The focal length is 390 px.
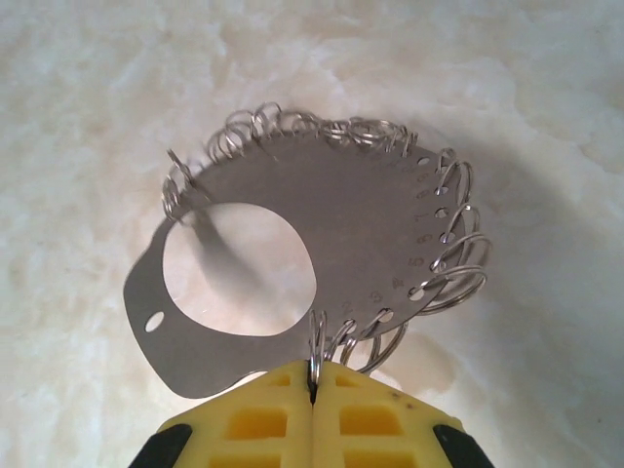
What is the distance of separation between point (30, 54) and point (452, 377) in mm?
406

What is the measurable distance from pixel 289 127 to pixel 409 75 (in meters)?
0.07

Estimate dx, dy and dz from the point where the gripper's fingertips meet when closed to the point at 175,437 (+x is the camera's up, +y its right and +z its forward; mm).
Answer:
(4, -22, -33)

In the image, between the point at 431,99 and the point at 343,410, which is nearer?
the point at 343,410

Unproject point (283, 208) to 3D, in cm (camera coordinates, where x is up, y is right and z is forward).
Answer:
(1.6, -1.5, 20.1)

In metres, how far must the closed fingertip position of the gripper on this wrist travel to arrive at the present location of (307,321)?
0.08

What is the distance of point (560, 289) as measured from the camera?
151 millimetres

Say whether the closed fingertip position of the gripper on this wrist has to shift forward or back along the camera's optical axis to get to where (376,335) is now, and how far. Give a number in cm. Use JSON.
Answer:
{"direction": "forward", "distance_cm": 6.3}

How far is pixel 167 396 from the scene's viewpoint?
19.1 centimetres

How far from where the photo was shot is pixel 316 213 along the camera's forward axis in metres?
0.19

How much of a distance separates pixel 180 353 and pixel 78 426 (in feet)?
0.24

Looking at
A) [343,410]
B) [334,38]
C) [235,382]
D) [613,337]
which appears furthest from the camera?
[334,38]

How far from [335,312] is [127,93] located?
0.723 feet

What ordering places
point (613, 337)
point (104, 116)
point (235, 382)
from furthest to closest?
point (104, 116)
point (235, 382)
point (613, 337)

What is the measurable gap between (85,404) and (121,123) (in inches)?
7.04

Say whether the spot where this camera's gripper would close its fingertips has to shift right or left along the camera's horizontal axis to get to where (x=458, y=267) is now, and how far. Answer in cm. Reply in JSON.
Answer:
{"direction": "right", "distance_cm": 6.0}

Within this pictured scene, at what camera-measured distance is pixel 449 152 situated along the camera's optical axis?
18.1cm

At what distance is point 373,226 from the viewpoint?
178mm

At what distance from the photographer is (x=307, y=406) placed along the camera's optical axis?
2.75 inches

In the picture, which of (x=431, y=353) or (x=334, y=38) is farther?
(x=334, y=38)

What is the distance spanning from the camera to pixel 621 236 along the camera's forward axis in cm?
15.0

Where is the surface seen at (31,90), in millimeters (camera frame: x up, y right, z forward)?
(121, -229, 310)

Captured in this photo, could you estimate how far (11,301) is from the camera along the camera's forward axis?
24.6cm

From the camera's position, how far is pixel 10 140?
0.981 feet

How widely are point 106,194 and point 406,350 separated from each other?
0.21 m

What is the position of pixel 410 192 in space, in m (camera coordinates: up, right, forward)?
(0.021, 0.046, 0.177)

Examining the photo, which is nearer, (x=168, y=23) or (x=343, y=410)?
(x=343, y=410)
